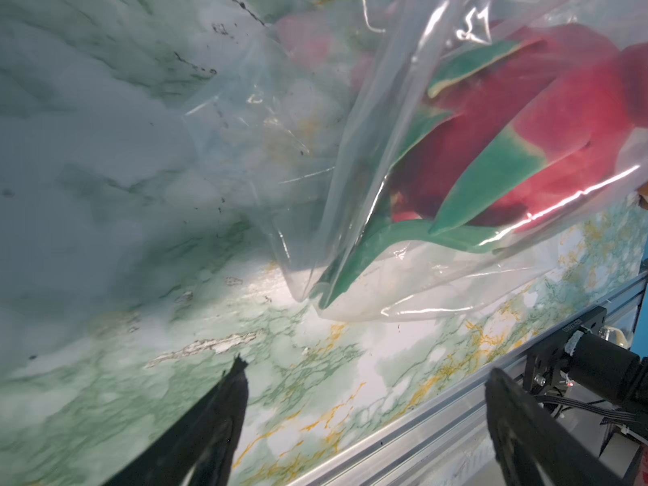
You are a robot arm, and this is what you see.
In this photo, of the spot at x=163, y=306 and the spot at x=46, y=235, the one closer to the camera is the spot at x=46, y=235.
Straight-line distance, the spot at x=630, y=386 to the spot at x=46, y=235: 49 cm.
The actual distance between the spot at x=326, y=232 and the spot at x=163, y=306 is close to 8 cm.
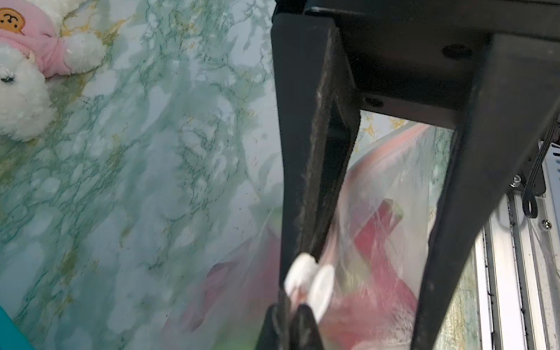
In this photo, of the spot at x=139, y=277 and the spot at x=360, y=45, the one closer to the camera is the spot at x=360, y=45.
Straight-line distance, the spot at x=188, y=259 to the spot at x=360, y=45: 34 cm.
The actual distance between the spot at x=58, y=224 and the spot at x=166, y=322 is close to 16 cm.
